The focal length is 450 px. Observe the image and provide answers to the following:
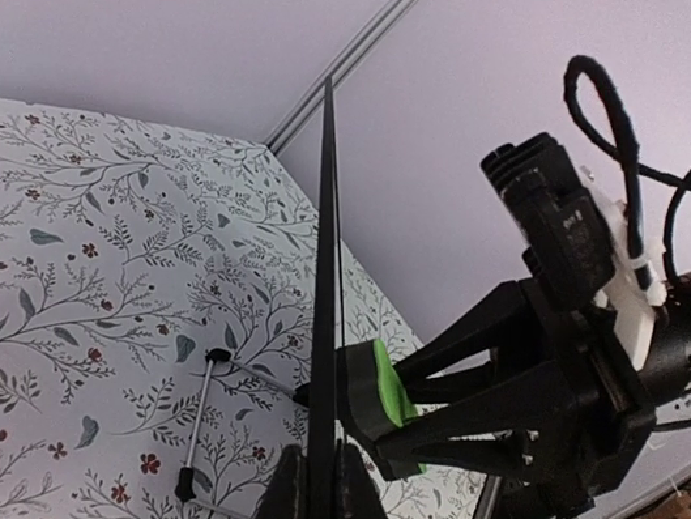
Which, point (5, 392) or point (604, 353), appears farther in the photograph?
point (5, 392)

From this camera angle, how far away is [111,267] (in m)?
0.371

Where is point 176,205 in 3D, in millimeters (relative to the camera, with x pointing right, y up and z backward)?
(-203, 64, -508)

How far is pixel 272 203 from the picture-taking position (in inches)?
27.56

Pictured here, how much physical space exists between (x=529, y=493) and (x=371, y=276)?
47.3cm

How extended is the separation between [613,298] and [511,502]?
0.535 metres

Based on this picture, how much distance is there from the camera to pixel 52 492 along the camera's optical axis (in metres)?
0.208

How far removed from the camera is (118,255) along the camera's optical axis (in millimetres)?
385

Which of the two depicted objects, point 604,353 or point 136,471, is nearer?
point 604,353

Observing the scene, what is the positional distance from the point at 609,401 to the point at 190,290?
38.7 cm

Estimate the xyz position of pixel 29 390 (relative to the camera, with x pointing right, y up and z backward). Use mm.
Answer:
(-211, -92, -240)

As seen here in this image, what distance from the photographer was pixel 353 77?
82.1 centimetres

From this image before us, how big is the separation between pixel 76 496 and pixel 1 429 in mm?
63

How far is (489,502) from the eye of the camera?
53.8cm

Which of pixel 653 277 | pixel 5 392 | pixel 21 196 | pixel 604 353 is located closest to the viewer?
pixel 653 277

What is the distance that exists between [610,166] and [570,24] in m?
0.257

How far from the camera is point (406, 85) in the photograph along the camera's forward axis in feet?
2.549

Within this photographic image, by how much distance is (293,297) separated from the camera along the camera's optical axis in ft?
1.842

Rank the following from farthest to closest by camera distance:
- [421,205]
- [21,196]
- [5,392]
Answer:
1. [421,205]
2. [21,196]
3. [5,392]

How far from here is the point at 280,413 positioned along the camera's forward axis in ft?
1.333

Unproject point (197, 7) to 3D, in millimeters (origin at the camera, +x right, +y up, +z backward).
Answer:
(-192, 332, -499)

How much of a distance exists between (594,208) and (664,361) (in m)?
0.089

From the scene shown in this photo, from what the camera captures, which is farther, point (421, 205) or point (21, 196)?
point (421, 205)
